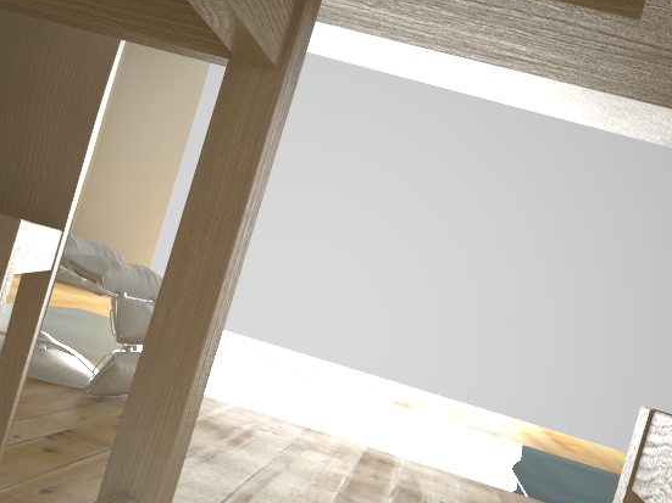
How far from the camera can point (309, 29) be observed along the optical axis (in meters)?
0.99

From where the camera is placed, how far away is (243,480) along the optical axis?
2.47 m

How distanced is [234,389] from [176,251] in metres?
3.57

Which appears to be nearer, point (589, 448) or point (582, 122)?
point (589, 448)

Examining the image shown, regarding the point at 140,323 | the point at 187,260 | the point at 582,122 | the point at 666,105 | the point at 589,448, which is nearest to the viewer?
the point at 187,260

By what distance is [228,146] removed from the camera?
95 cm

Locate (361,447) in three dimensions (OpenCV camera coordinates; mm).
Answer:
(89, 689, 3777)

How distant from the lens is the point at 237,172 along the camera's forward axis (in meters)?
0.95

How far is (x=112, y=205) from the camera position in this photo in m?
9.19

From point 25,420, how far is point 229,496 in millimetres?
515

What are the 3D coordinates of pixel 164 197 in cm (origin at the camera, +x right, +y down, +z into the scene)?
(-147, -46, 916)

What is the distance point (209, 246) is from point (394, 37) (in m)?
0.31

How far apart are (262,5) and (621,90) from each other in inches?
15.3

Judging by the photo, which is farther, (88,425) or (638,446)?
(88,425)

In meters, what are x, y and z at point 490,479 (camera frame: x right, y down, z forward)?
(0.57, 0.84, 3.99)

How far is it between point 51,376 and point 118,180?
6.26 meters

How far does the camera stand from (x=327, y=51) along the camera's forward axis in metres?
8.95

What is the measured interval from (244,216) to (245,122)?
0.27ft

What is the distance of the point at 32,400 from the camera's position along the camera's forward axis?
2697mm

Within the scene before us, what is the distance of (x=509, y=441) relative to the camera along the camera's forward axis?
6127 millimetres

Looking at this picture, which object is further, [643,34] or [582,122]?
[582,122]

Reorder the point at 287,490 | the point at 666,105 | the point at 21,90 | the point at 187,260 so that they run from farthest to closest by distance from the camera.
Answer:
the point at 287,490 > the point at 21,90 > the point at 666,105 > the point at 187,260

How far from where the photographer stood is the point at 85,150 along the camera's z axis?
4.19 feet
